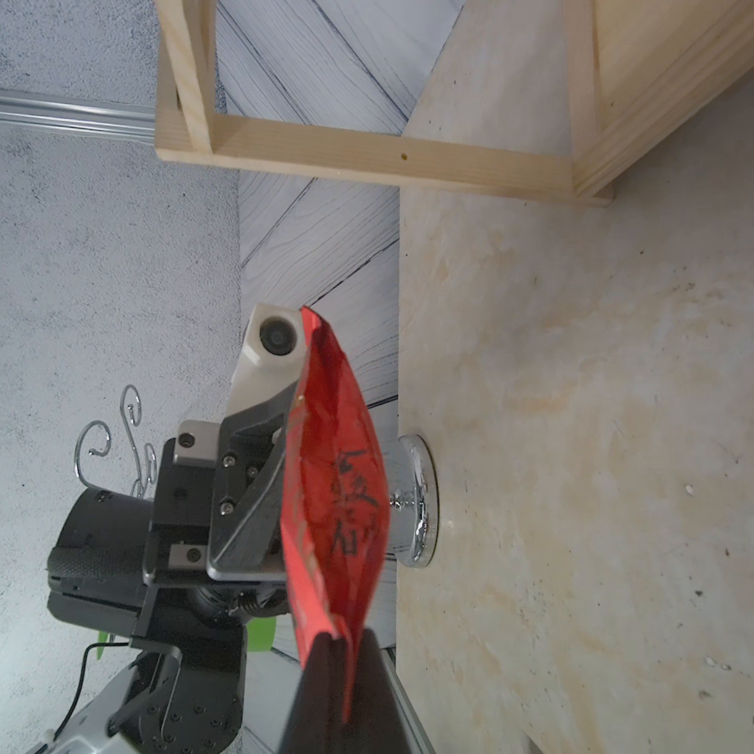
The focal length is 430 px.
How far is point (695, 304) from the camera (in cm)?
18.0
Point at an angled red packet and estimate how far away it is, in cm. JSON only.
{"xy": [334, 495], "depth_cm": 9.9}
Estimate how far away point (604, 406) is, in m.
0.229
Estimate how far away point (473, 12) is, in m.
0.382
